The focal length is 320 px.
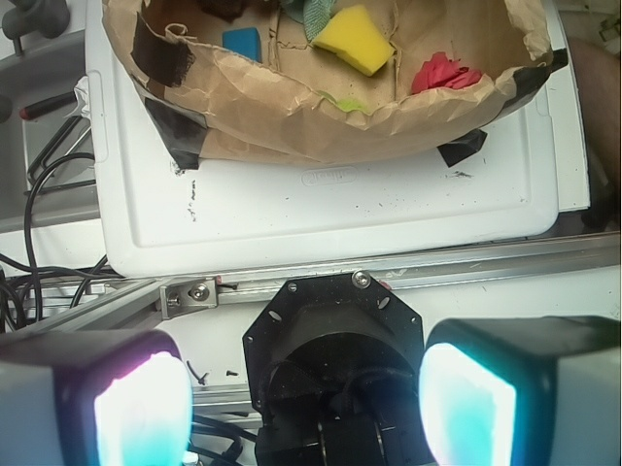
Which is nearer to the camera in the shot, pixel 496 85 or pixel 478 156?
pixel 496 85

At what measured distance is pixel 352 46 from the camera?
236mm

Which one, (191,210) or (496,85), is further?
(191,210)

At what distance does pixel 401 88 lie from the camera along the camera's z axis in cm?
25.6

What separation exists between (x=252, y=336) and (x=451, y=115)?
0.210 metres

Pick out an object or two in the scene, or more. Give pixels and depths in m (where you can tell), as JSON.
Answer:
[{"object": "white tray", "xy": [340, 204], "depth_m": 0.268}, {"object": "blue block", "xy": [241, 42], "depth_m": 0.249}, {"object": "metal rail", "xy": [437, 271]}]

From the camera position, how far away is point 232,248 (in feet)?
0.882

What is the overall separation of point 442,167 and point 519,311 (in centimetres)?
14.5

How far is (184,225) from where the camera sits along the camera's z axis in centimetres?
27.2

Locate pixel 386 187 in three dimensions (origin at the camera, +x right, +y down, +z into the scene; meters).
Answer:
(0.076, -0.041, 0.267)

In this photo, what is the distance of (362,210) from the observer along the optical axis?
0.267m

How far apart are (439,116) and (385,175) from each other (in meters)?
0.116

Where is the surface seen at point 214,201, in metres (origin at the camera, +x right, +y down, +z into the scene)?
(-0.069, -0.030, 0.271)

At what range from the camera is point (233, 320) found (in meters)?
0.288

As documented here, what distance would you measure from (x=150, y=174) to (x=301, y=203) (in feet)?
0.436

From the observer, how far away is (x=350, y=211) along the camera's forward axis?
26.8 cm

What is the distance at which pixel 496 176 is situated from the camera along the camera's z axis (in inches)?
10.38
